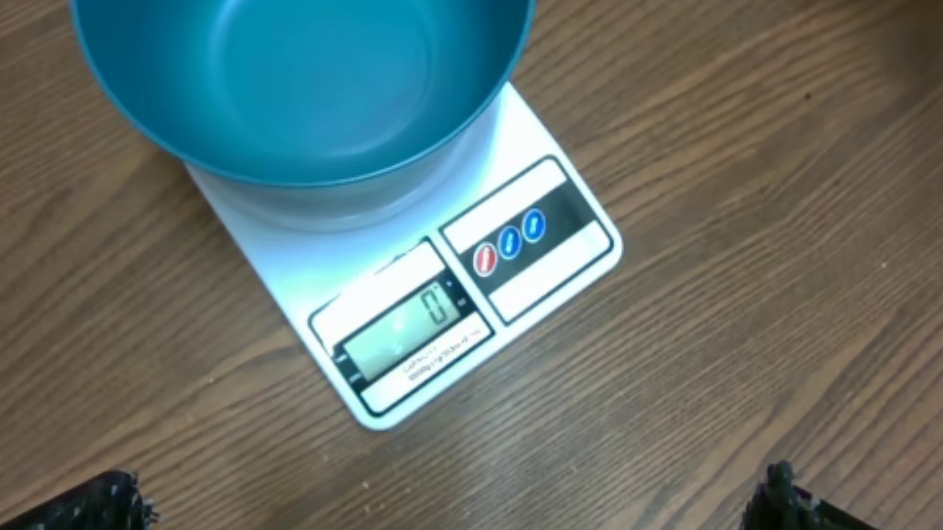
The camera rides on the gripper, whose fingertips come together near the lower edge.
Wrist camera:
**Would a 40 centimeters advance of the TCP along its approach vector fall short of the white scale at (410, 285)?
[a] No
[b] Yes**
a

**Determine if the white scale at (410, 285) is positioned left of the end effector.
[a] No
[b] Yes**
b

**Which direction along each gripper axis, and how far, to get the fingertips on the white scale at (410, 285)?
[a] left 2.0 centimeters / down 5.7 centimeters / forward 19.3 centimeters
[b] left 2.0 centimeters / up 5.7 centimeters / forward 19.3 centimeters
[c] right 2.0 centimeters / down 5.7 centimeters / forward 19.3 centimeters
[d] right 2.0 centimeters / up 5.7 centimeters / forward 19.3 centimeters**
a

